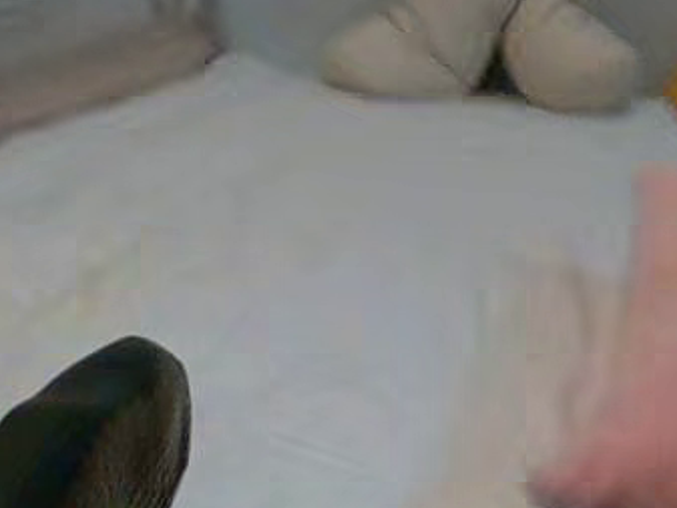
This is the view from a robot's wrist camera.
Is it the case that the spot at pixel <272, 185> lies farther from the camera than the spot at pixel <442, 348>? yes
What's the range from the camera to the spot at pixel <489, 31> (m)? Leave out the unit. 1.252
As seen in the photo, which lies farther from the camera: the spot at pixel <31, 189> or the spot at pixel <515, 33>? spot at pixel <515, 33>
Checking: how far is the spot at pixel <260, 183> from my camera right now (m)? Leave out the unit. 0.856
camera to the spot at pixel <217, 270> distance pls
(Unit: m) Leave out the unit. 0.655
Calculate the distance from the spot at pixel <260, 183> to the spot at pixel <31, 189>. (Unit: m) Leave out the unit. 0.222
